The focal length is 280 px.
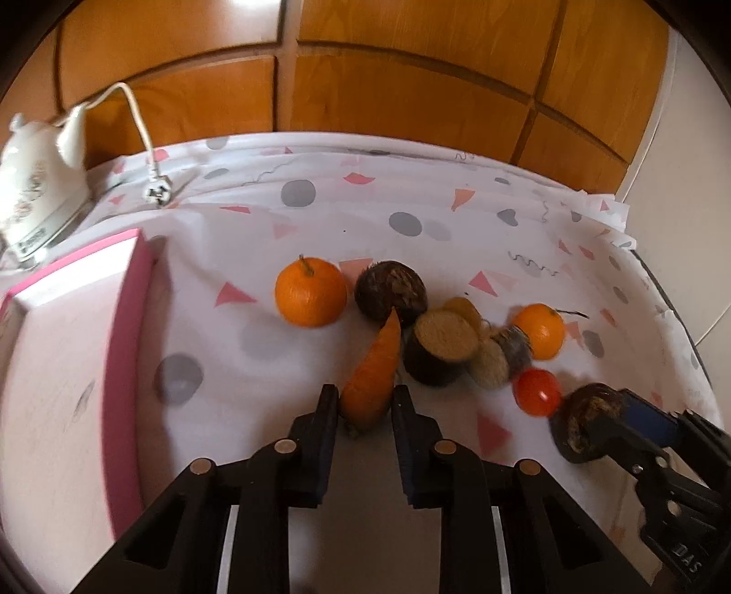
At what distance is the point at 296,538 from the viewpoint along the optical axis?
3.36 inches

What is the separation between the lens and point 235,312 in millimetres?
150

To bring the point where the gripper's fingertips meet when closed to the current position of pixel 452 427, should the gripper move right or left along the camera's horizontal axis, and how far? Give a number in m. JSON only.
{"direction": "right", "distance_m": 0.045}

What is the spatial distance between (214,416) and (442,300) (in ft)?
0.510

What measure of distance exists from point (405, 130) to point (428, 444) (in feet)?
1.307

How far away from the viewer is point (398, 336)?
136 mm

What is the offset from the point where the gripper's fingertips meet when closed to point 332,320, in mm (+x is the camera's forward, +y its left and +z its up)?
(20, 16, 33)

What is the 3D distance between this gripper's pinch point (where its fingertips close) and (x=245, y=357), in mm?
62

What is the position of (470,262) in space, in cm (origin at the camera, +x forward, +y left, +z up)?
(22.3, -9.2, 4.8)

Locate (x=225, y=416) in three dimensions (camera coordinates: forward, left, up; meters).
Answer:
(0.113, 0.063, -0.045)

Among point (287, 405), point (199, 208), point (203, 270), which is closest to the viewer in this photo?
point (287, 405)

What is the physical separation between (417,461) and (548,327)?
132 mm

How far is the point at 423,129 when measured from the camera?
331 mm

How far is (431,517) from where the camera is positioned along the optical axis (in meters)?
0.098

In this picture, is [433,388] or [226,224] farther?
[226,224]

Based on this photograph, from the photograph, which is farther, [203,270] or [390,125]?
[390,125]

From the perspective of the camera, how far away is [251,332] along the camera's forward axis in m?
0.144

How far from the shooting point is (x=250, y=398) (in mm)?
121

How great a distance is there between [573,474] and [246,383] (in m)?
0.193

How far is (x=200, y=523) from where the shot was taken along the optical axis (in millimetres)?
45

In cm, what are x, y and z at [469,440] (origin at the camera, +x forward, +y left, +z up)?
(12.5, -5.4, -6.2)

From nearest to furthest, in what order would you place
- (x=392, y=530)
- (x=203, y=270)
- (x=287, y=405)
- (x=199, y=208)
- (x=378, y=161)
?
(x=392, y=530) → (x=287, y=405) → (x=203, y=270) → (x=199, y=208) → (x=378, y=161)

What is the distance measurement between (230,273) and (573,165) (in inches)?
24.12

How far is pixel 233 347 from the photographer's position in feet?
0.446

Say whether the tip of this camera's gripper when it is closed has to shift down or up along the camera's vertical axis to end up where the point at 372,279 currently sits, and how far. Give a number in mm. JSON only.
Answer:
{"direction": "up", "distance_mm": 57}

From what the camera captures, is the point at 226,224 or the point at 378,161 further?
the point at 378,161

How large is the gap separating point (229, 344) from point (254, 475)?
0.290ft
